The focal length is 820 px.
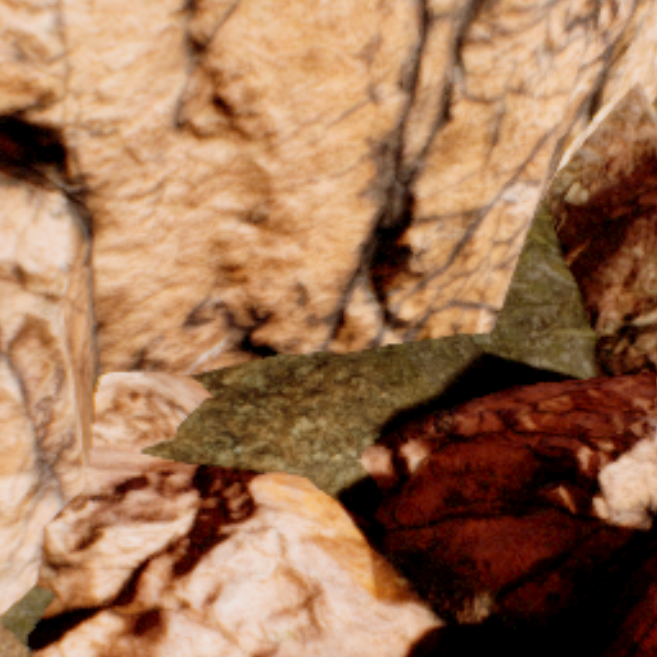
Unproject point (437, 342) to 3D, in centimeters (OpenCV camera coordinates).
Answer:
(289, 45, 2112)

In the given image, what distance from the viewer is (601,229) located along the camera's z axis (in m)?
24.3

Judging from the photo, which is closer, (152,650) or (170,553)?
(152,650)

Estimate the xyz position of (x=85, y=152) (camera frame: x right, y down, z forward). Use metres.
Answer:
(-3.23, -2.30, 12.57)

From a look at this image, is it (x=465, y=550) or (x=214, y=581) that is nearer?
(x=214, y=581)

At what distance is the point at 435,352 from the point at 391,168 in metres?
6.31

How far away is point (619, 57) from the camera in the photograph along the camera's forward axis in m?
18.3

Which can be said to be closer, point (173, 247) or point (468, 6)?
point (468, 6)

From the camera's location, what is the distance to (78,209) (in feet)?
43.5

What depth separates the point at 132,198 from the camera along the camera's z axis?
13636 millimetres

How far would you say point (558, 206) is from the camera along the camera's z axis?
25.3 m

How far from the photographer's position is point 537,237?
24552 millimetres

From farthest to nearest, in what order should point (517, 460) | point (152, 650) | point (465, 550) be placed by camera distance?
point (517, 460) → point (465, 550) → point (152, 650)

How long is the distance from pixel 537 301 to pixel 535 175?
5488mm

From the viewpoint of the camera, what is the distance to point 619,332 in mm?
22219

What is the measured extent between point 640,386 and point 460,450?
14.6 feet

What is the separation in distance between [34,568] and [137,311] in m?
4.82

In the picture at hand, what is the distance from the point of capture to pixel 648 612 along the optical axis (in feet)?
42.3

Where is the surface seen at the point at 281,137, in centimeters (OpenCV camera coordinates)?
(-65, -298, 1426)

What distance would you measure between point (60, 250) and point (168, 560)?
5323mm

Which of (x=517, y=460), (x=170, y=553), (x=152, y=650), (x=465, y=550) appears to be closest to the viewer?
(x=152, y=650)

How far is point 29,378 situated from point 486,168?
9379 mm

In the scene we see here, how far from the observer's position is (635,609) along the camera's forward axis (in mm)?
13566
